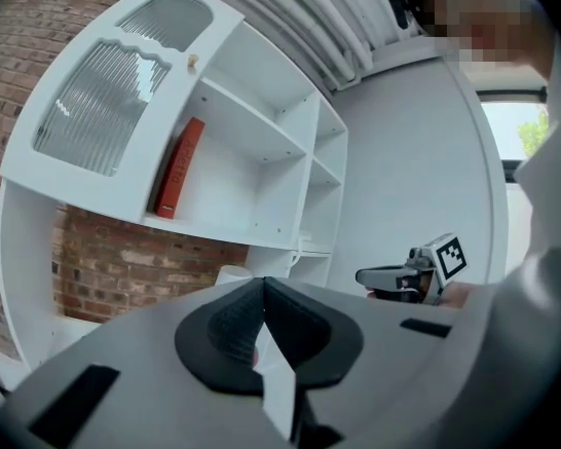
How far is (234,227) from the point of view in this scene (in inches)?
23.77

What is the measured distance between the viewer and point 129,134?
0.155 m

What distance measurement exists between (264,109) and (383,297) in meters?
0.799

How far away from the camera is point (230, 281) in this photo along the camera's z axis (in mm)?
469

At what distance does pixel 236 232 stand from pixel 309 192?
17.18 inches

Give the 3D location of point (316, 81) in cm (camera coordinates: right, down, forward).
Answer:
(35.1, -121.9, 101.2)

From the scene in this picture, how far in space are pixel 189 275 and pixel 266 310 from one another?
59.1 centimetres

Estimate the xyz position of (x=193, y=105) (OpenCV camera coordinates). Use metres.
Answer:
(-0.224, -0.312, 0.298)

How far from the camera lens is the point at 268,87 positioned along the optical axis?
0.516m

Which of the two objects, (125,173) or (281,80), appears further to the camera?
(281,80)

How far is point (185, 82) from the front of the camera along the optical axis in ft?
0.620

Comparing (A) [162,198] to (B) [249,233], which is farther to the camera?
(B) [249,233]

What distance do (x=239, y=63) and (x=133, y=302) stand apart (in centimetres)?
100.3

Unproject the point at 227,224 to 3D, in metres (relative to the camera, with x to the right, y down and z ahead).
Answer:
(-0.205, 0.002, 0.579)

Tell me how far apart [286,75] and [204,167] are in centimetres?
48.4

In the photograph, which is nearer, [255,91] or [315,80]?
[255,91]

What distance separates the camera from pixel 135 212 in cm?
18.4

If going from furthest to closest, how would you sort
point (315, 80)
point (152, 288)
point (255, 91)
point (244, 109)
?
point (315, 80) → point (255, 91) → point (152, 288) → point (244, 109)

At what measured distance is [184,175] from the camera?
302 mm

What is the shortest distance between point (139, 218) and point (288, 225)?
39.6 cm

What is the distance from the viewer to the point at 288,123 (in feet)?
1.945

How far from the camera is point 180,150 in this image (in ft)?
0.932

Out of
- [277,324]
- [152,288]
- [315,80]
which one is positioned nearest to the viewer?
[277,324]
